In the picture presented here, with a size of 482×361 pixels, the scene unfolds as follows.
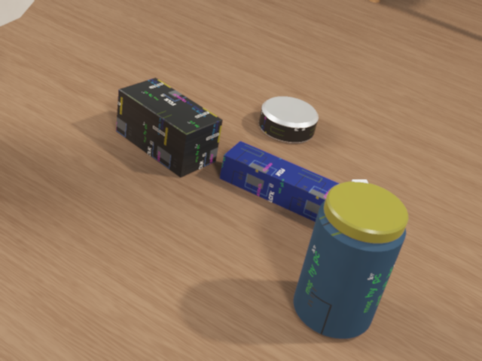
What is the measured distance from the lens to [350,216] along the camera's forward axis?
0.612m

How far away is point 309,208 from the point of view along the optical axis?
829 mm

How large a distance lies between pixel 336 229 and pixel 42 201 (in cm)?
36.2

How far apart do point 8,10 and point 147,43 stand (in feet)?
1.615

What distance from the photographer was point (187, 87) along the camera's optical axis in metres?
1.064

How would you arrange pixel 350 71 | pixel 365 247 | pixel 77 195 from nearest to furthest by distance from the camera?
pixel 365 247 < pixel 77 195 < pixel 350 71

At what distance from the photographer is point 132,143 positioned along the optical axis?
0.909 m

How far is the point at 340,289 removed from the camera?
63.8 cm

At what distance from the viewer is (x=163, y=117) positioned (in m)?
0.848

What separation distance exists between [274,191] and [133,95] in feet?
0.738

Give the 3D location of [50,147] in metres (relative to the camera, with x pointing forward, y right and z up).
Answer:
(0.874, -0.248, 0.044)

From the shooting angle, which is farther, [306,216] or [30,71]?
[30,71]

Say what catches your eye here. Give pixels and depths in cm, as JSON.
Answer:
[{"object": "jar", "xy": [349, 259], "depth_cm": 61.6}, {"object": "box", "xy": [168, 126], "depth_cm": 84.4}]

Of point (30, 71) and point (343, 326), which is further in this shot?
point (30, 71)

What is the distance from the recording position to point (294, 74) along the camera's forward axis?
3.816 feet

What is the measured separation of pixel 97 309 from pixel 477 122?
74.7 cm

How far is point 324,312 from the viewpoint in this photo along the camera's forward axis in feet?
2.169

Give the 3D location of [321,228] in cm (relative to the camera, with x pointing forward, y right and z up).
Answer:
(62.9, 7.6, -4.5)
